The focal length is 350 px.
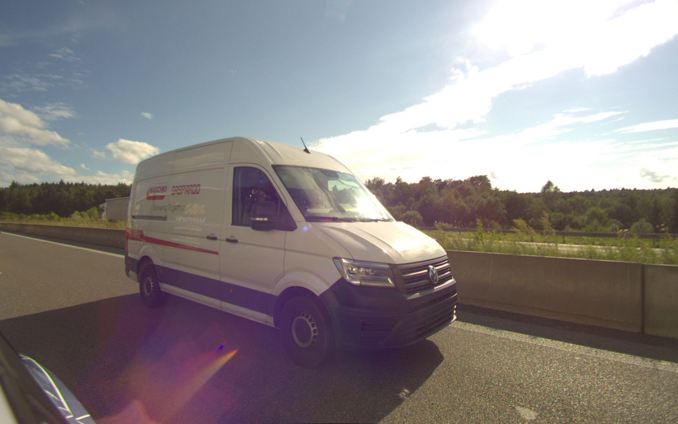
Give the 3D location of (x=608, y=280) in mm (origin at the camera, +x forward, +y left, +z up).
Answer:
(4854, -3783, -931)

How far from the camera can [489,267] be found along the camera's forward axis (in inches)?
233

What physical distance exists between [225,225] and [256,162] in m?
1.49

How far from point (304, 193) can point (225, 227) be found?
73.4 inches

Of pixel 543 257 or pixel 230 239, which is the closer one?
pixel 230 239

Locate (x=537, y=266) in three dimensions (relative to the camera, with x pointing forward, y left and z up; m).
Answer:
(5.40, -3.12, -0.83)

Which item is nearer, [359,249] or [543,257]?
[359,249]

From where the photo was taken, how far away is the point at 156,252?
5.50 meters

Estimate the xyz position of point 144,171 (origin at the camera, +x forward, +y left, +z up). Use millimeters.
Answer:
(6188, 3325, 676)

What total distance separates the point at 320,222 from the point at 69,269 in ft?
31.2

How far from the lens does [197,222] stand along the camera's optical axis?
4659mm

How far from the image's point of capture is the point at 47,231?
93.2 ft

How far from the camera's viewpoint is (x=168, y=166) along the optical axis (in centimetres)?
557

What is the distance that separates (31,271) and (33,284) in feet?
7.71

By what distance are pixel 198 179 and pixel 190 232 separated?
2.50 feet

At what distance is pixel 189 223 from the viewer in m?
5.11

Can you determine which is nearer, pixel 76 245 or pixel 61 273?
pixel 61 273

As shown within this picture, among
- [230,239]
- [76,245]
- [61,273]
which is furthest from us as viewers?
[76,245]

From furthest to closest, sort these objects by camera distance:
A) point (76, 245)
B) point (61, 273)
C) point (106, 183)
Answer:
point (76, 245) → point (61, 273) → point (106, 183)

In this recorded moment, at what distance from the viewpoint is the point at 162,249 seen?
5.39 metres

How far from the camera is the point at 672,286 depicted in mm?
4416

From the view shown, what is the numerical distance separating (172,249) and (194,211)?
639mm

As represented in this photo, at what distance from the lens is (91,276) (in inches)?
353
